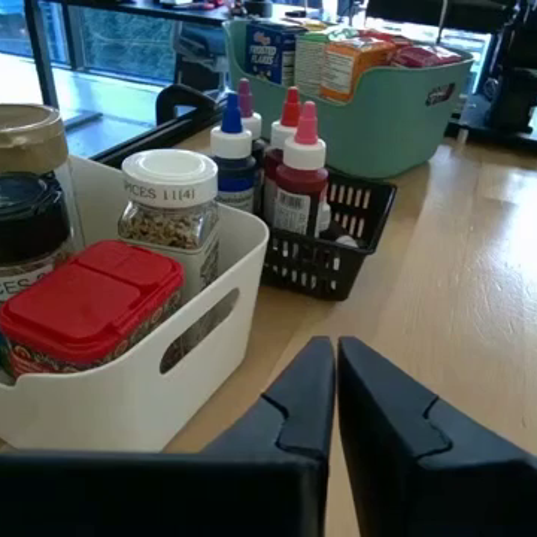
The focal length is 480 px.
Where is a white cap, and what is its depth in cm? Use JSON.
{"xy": [170, 181], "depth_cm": 21.6}
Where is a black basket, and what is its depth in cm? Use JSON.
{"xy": [313, 266], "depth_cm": 32.4}
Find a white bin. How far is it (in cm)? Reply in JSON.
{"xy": [114, 407], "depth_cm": 18.2}
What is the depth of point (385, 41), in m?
0.523
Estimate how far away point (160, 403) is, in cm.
20.7
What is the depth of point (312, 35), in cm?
52.4
